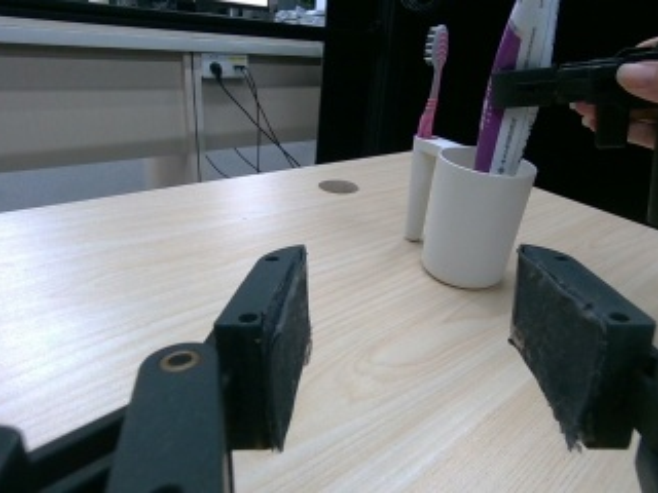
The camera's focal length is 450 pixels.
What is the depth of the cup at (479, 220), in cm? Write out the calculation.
Actual size ≈ 6.9 cm
Endpoints: (427, 205), (516, 231)
Size in pixels = sqrt((516 - 427)^2 + (231 - 205)^2) = 93 px
Distance = focal length * actual size / size in pixels = 450 * 6.9 / 93 = 33.4 cm
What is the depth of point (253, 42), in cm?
151.0
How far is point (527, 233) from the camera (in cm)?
47.1
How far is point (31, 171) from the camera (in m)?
1.360
